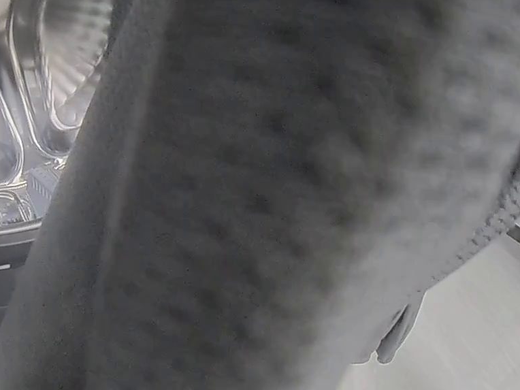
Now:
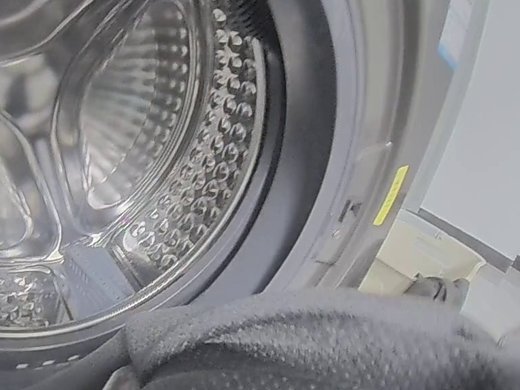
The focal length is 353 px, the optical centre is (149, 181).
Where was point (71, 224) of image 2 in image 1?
[35, 147]
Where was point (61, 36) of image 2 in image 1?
out of view
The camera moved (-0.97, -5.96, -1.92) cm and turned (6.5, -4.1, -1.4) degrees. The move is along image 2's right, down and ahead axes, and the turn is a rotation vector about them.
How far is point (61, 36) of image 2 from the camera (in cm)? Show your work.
Match in image 1: out of view, so can't triangulate
Estimated depth ≈ 37.1 cm
